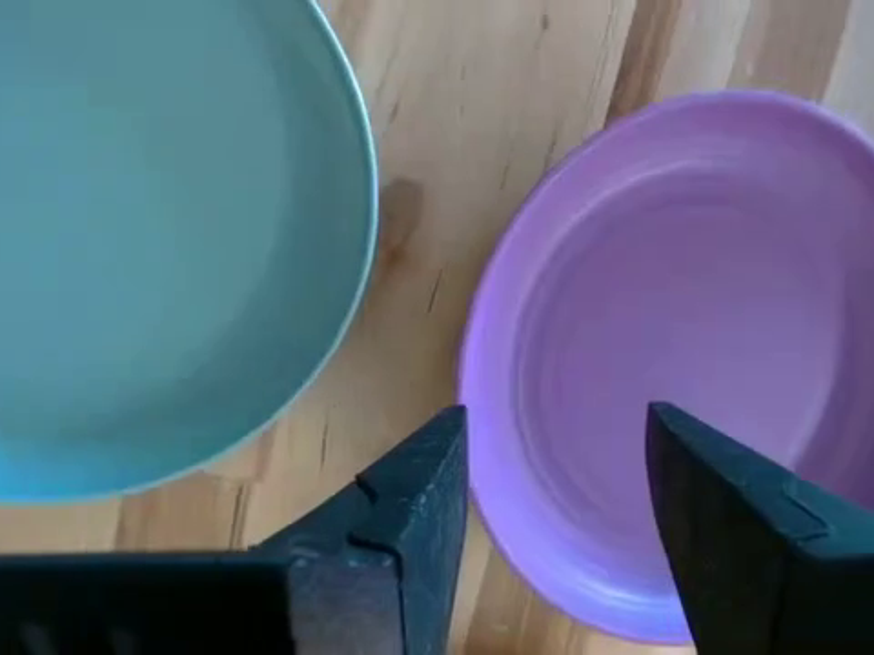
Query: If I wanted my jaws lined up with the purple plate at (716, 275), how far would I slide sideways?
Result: 2.9 inches right
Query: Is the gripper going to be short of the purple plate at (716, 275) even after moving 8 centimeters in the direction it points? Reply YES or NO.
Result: YES
